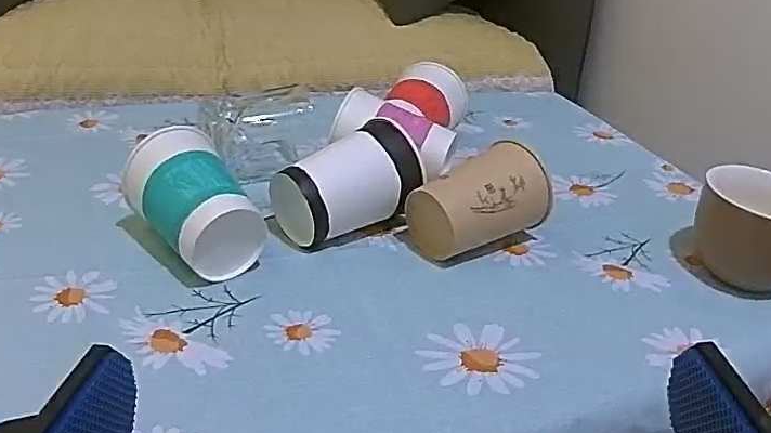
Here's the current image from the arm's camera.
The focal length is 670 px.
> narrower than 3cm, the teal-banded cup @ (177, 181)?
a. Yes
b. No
b
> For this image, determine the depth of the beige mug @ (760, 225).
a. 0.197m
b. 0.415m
b
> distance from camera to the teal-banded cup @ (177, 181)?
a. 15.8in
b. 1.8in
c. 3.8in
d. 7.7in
a
